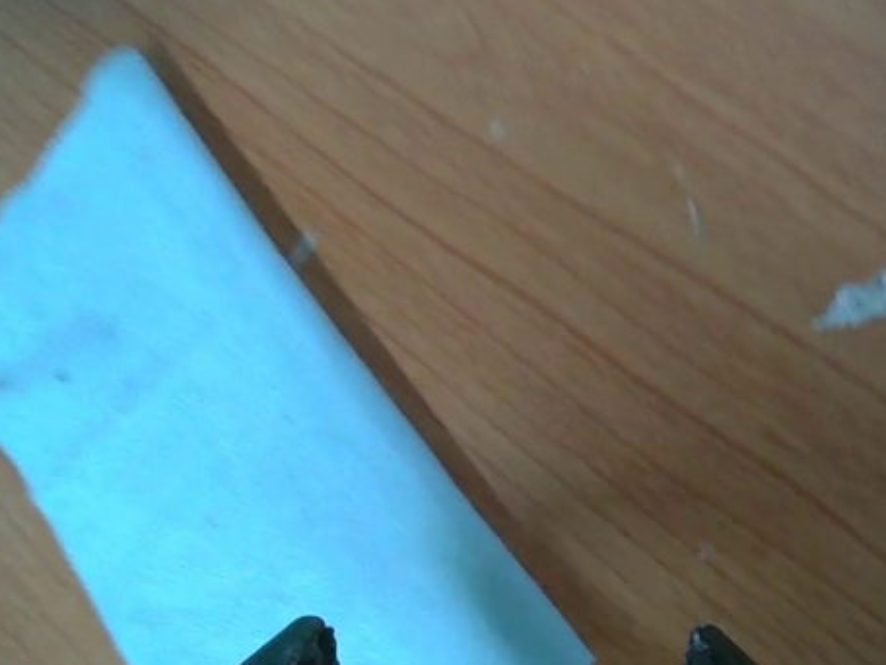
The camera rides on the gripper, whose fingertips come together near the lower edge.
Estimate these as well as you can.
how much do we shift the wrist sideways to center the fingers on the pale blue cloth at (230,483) 5.0 cm to the left
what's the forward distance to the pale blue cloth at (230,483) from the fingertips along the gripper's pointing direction ~4.3 cm
